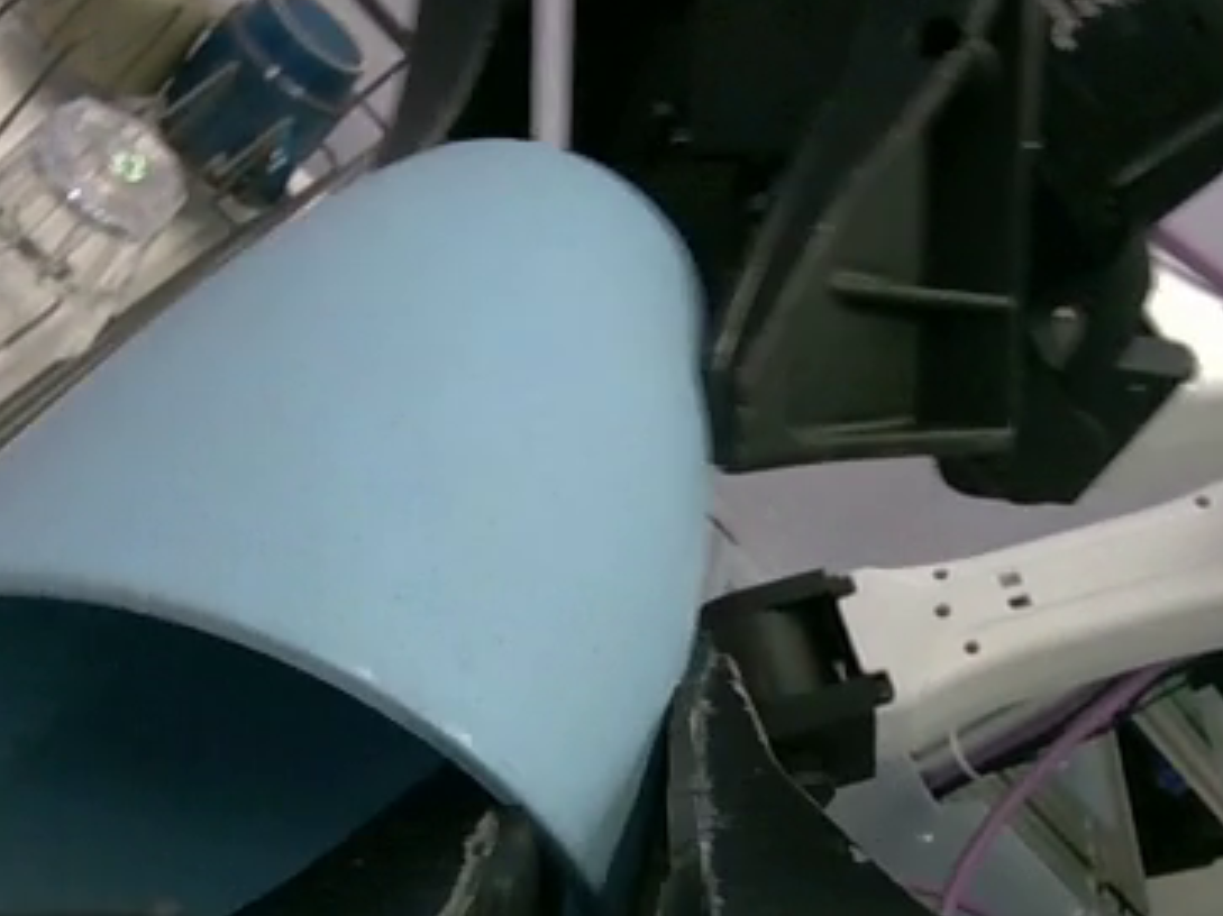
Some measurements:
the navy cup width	3.5 inches
